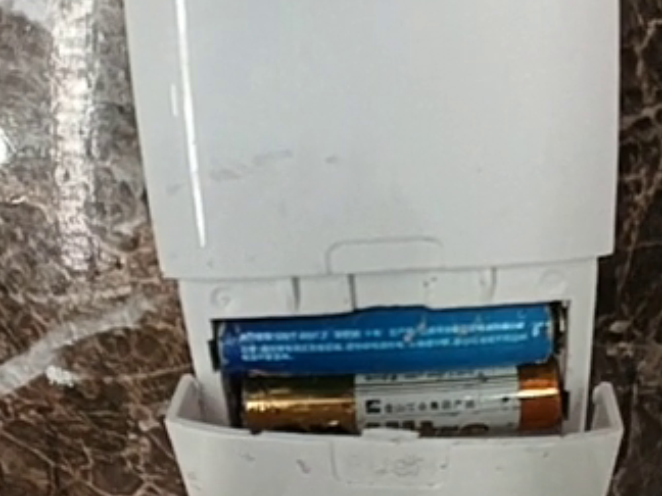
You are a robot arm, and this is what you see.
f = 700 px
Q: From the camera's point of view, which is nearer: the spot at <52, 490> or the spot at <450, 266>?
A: the spot at <450, 266>
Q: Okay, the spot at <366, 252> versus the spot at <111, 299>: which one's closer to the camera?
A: the spot at <366, 252>
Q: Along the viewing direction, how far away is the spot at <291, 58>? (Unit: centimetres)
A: approx. 7.1cm
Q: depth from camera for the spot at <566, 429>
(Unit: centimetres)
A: approx. 8.8cm
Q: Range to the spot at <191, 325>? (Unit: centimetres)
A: approx. 8.7cm
